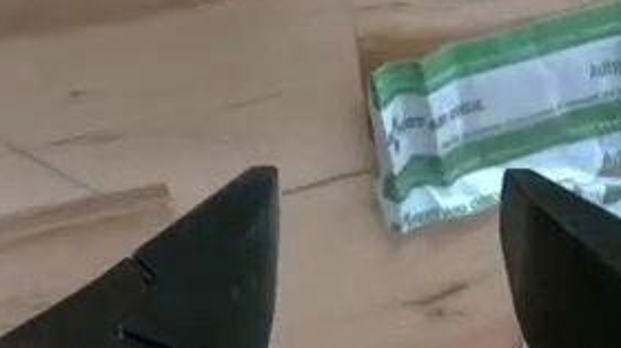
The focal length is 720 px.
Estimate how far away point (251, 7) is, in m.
0.132
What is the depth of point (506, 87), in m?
0.143
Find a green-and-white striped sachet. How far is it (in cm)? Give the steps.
Position in the image: (586, 89)
Edge pixels: (536, 22), (578, 169)
Size in pixels = sqrt((578 - 536)^2 + (169 - 22)^2) = 153 px
Real size: about 3.3 cm
Distance = focal length * real size / size in pixels = 720 * 3.3 / 153 = 15.5 cm
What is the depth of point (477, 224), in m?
0.150
